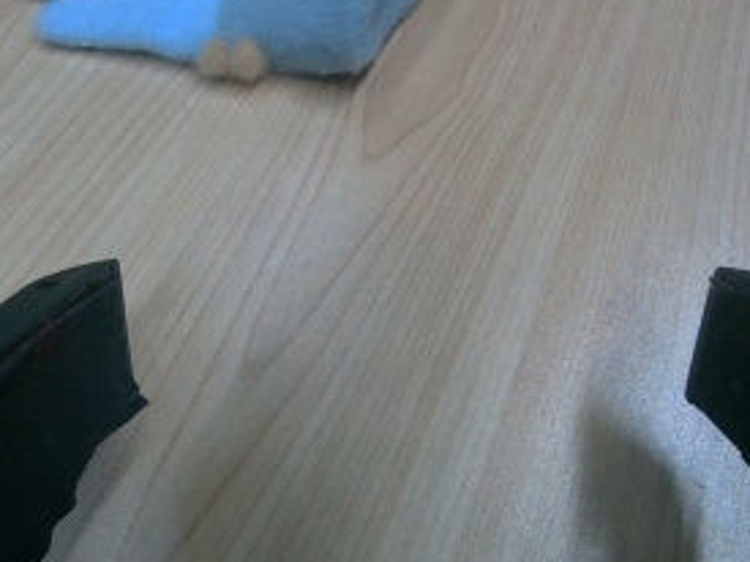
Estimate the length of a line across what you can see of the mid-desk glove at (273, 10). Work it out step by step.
Actual span ≈ 11.0 cm
Edges: (39, 10), (410, 10)
Span in the image = 410 - 39 = 371 px
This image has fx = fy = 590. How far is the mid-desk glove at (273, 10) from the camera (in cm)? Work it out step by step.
Depth = focal length × actual span / span in the image = 590 × 11.0 / 371 = 17.5 cm
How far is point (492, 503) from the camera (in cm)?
10.0
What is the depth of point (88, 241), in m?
0.14
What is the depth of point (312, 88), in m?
0.16
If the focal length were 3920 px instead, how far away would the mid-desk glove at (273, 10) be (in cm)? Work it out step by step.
Depth = focal length × actual span / span in the image = 3920 × 11.0 / 371 = 116.2 cm
